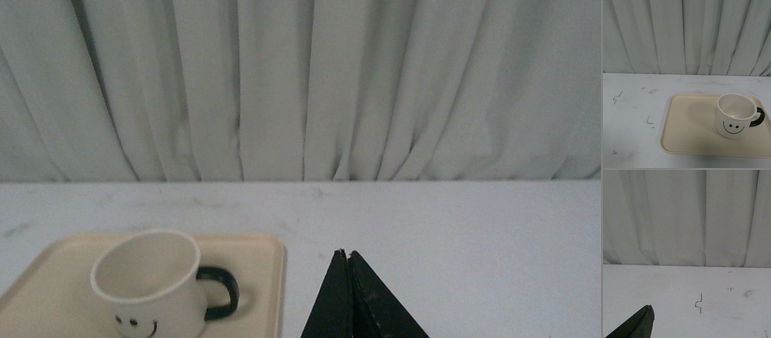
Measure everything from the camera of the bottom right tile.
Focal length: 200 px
**is the point at x=622, y=300 closer than 30 centimeters to the camera
Return JSON.**
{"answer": false}

**depth of the point at x=712, y=319
Report lengths in centimetres. No need to be exact. Return JSON.**
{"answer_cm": 42}

**Tell me whether the point at x=665, y=298 is closer to the camera than the point at x=767, y=327. Return JSON.**
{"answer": false}

**How far does the camera sit from the point at x=694, y=258? Report lengths in centimetres. No need to be exact. Return JSON.**
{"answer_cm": 59}

